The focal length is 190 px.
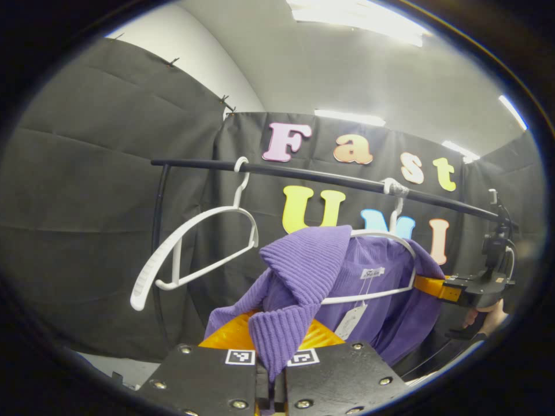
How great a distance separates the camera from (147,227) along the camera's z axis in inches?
29.49

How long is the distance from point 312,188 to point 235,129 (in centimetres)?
69.0

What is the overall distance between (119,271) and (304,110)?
9.980 feet

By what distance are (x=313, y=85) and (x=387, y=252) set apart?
2.55 meters

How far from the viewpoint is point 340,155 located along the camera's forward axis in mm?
1048

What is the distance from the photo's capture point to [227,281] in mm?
937

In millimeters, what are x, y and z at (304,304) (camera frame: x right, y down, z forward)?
(16, 60, 88)

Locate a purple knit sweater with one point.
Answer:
[375,289]

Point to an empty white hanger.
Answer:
[195, 253]

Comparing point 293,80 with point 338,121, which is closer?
point 338,121

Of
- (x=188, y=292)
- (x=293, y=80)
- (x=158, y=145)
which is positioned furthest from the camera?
(x=293, y=80)

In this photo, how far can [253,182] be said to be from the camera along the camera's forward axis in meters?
1.05

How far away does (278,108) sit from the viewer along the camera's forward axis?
2530mm

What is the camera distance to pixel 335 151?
1.06 m

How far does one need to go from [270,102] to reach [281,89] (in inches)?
14.53

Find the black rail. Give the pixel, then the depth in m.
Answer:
(323, 177), 0.282 m

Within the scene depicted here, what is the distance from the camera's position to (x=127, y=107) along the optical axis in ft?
1.67

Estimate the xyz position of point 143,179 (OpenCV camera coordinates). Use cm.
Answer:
(-63.6, -16.0, 70.5)

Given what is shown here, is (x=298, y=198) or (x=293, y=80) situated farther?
(x=293, y=80)

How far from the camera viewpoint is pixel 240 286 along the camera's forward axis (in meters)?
0.92
